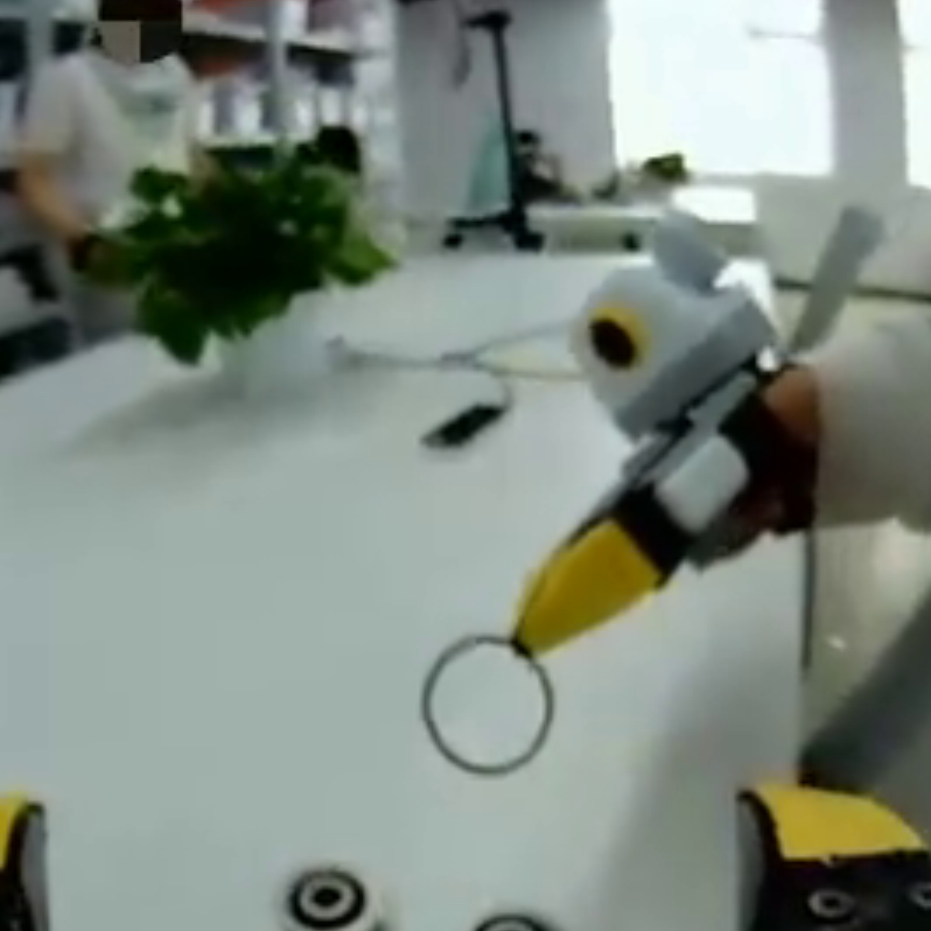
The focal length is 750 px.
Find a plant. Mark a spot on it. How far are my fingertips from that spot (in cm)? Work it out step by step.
Where the fingertips would meet: pixel (399, 807), depth: about 11.6 cm
Plant: pixel (218, 250), depth: about 79.8 cm
Ahead = object depth - fingertip depth = 79.8 - 11.6 = 68.2 cm
Right of the fingertips: about -18.2 cm
Down from the fingertips: about -29.2 cm
Straight-line distance = sqrt(ahead^2 + right^2 + down^2) = sqrt(68.2^2 + (-18.2)^2 + (-29.2)^2) = 76.4 cm
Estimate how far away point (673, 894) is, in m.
0.252
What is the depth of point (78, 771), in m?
0.348
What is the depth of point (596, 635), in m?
0.424
